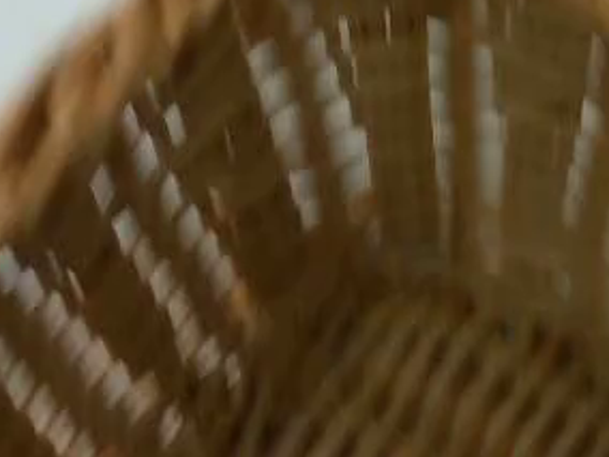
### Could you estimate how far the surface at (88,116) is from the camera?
~17.7 centimeters

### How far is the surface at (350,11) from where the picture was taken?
~19.4 centimeters

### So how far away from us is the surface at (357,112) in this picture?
~20.5 centimeters

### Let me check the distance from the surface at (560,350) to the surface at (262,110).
~6.2 centimeters

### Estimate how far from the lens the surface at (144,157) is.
~18.4 centimeters

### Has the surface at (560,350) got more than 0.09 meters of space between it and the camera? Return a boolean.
true

